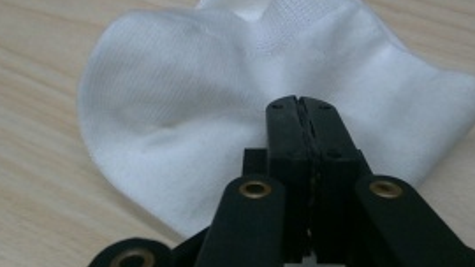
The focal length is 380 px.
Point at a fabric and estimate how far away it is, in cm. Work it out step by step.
Location: (280, 36)
Edge pixels: (84, 134), (418, 58)
Size in the image = sqrt((418 - 84)**2 + (134 - 58)**2) = 343 px
Physical size ~ 9.0 cm
Distance from the camera = focal length * physical size / size in the image = 380 * 9.0 / 343 = 10.0 cm
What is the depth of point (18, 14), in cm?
15.3
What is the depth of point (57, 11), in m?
0.152
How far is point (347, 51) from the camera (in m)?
0.102
